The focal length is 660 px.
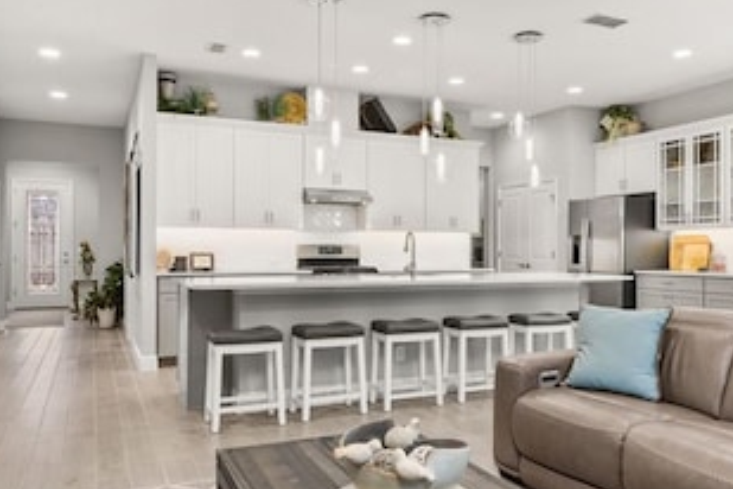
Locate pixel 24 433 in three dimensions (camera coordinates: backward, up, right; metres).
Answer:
(-4.38, -1.19, -2.13)

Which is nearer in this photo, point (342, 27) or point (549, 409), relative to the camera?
point (549, 409)

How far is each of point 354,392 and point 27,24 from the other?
3959 millimetres

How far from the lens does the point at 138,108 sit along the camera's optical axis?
7.41 m

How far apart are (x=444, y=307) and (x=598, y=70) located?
10.3 feet

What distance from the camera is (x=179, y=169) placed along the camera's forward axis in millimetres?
6836

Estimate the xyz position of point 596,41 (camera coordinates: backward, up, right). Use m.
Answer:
(-5.64, 1.78, 2.03)

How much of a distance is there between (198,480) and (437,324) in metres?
2.10

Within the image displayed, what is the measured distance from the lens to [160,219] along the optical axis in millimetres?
6799

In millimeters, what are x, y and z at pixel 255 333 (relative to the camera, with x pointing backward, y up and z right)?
(-4405, -583, -710)

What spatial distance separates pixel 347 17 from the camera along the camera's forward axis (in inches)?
204

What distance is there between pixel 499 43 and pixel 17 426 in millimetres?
4730

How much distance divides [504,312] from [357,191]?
106 inches

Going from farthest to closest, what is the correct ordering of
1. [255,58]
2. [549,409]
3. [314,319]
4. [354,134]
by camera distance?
[354,134]
[255,58]
[314,319]
[549,409]

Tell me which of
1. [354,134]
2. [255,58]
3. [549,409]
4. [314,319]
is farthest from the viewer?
[354,134]

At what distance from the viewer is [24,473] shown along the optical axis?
11.9 ft

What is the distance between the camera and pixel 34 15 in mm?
5368

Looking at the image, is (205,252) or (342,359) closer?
(342,359)

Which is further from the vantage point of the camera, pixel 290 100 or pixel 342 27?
pixel 290 100

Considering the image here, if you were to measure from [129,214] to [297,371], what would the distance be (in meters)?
5.25

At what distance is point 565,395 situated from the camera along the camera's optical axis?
3070mm

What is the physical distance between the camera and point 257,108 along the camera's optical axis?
754 cm

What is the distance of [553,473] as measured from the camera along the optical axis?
292cm
